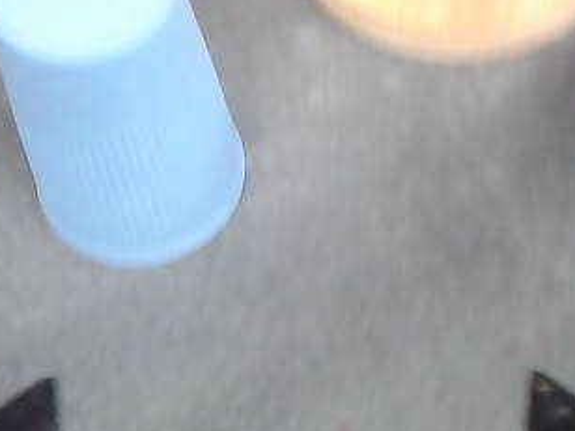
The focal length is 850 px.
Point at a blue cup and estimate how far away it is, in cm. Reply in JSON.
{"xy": [131, 144], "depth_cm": 27.2}
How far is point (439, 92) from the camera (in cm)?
36.4
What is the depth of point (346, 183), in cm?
34.4
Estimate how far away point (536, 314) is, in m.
0.316
